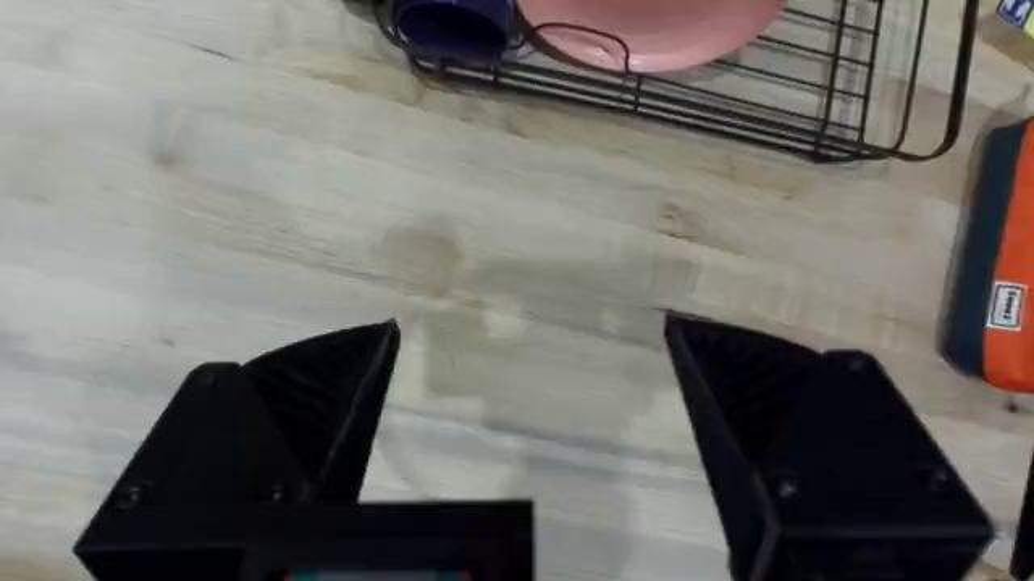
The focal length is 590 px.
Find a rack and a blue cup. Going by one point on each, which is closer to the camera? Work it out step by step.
Rack: at (784, 97), depth ≈ 47.8 cm
Blue cup: at (446, 26), depth ≈ 40.5 cm
Comparison: 40.5 < 47.8
Closer: blue cup
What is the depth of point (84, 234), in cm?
41.8
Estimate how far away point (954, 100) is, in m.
0.400
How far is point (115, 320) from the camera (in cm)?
42.0
